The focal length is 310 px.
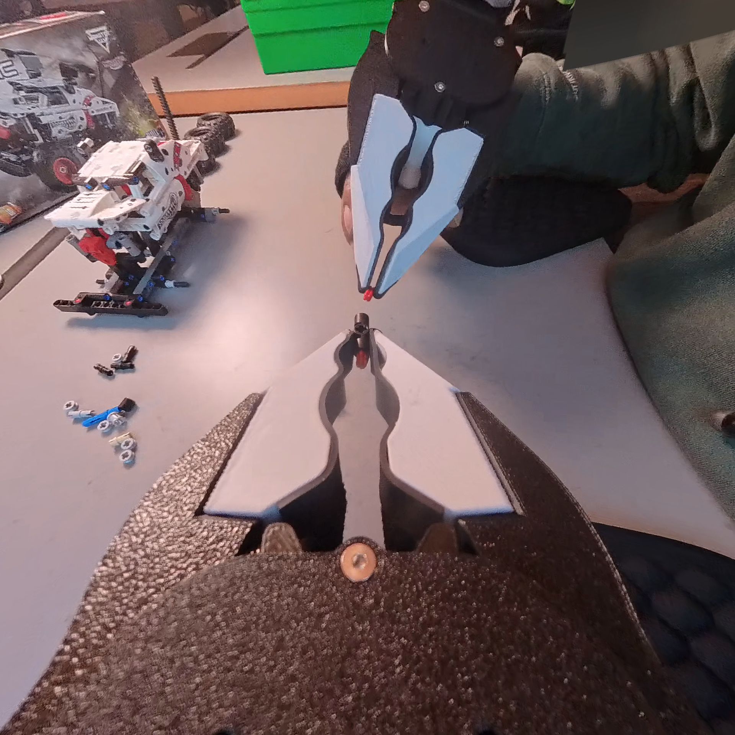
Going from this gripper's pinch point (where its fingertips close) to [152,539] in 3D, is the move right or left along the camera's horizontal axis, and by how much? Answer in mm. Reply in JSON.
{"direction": "left", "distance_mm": 41}

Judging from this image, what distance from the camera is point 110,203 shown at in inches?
9.83

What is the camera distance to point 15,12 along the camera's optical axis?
1.445 feet

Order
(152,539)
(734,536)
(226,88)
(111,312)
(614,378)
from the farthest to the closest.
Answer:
1. (226,88)
2. (111,312)
3. (614,378)
4. (734,536)
5. (152,539)

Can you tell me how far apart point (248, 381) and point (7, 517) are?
0.156 m

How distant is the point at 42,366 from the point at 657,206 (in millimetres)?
582

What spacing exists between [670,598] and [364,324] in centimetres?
17.4

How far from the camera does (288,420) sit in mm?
86

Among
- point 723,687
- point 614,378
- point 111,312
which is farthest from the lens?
point 111,312

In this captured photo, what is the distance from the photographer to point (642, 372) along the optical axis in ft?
0.684

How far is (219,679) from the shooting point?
0.132 ft

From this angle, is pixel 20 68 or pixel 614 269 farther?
pixel 20 68

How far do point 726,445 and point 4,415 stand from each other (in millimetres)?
462

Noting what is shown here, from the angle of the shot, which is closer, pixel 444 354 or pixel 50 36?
pixel 444 354

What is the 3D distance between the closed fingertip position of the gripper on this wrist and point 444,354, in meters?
0.098

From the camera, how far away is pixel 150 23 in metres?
2.479

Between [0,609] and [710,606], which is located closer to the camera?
[710,606]

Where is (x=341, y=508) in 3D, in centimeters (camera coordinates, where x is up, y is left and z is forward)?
(-7.9, 1.4, 17.2)

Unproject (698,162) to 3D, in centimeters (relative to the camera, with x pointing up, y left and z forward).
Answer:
(18.1, -29.2, 27.3)

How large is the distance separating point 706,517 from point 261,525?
0.743 ft

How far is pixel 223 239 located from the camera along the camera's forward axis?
13.25 inches

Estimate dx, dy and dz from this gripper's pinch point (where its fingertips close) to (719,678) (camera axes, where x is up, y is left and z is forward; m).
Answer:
(-0.130, -0.132, -0.038)

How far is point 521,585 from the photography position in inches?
1.95

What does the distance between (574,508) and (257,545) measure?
0.065 metres

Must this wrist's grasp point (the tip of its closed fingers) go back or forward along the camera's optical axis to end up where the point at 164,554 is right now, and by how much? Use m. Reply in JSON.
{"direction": "back", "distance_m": 0.096}

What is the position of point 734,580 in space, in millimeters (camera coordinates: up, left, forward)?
(-91, -156, 131)

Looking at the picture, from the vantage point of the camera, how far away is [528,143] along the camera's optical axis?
0.259 metres
